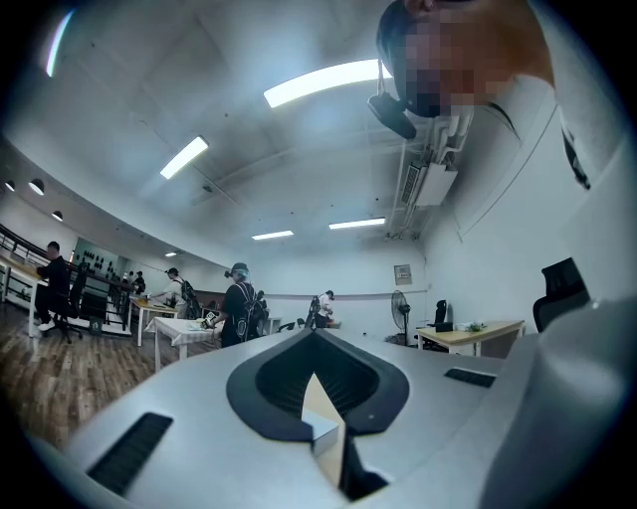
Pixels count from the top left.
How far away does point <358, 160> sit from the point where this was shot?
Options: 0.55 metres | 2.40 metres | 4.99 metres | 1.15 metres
2.40 metres
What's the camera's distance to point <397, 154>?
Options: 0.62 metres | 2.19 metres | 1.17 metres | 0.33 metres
2.19 metres
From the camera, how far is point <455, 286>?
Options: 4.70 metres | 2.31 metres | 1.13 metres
2.31 metres
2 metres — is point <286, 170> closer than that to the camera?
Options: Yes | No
No
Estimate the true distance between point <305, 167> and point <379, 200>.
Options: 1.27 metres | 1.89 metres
1.89 metres
